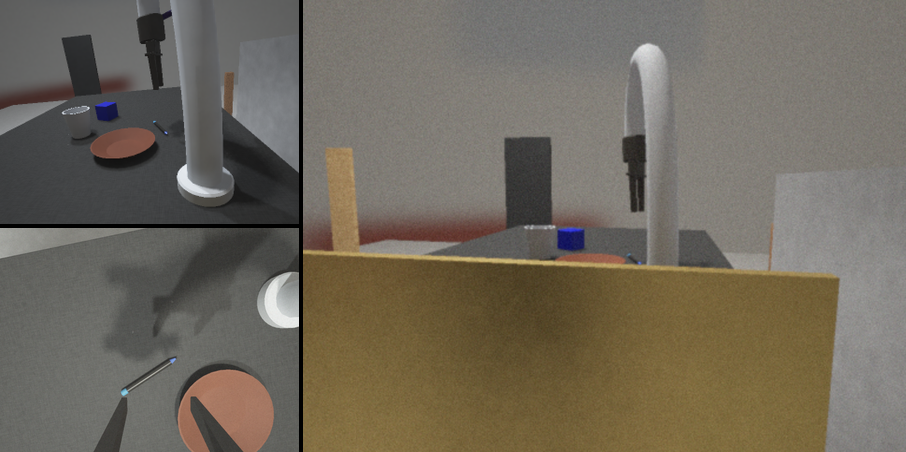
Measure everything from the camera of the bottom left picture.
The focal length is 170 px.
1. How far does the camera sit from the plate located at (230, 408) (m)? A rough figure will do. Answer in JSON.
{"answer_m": 0.30}
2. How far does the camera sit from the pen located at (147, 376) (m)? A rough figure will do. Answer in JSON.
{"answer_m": 0.28}
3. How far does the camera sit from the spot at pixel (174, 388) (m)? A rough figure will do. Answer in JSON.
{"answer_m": 0.29}
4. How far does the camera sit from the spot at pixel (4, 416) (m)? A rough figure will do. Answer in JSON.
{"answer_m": 0.28}
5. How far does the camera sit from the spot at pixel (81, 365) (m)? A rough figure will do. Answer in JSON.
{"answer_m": 0.28}
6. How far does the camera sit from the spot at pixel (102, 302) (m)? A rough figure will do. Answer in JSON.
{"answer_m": 0.27}
